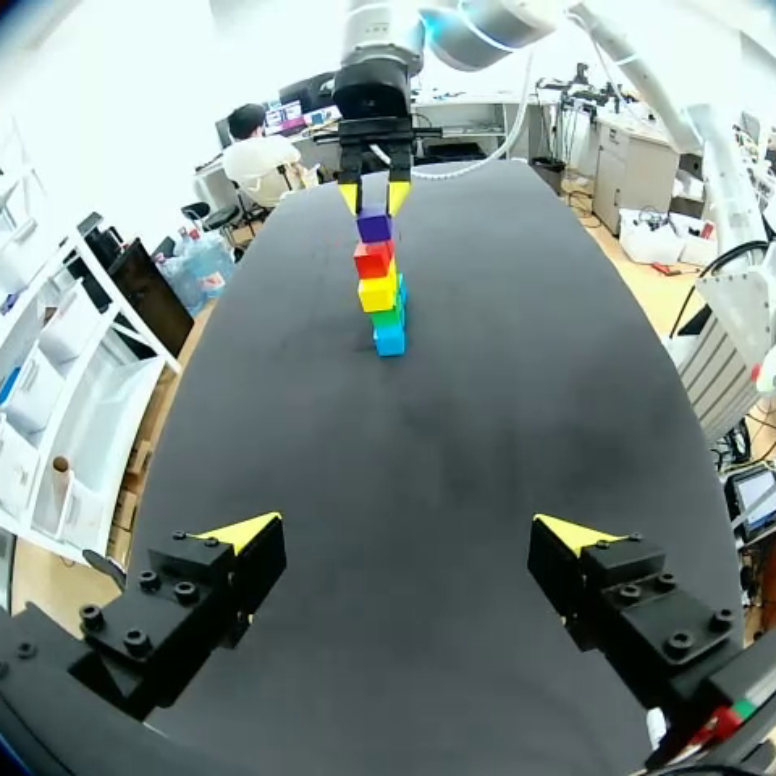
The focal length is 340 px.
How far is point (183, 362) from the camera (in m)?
1.69
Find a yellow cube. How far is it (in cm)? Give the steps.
Pixel: (377, 291)
Opposite edges: (357, 290), (397, 284)
Size in pixels = √((397 − 357)² + (290 − 284)²) = 40 px
True size ≈ 4.3 cm
Distance from the camera = focal length × true size ÷ size in pixels = 340 × 4.3 ÷ 40 = 36.5 cm
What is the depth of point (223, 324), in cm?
50.6
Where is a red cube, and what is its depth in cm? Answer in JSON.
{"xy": [374, 257], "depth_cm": 32.5}
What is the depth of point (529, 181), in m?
0.64
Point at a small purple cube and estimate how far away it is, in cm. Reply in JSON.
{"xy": [374, 222], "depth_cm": 31.5}
